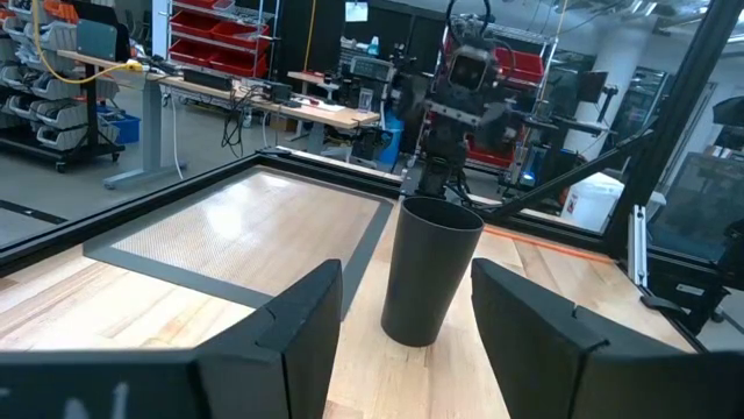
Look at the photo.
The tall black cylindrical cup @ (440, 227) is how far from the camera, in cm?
30.8 cm

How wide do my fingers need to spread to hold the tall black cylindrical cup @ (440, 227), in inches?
2.5 in

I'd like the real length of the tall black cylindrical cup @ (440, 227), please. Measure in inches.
5.6 in

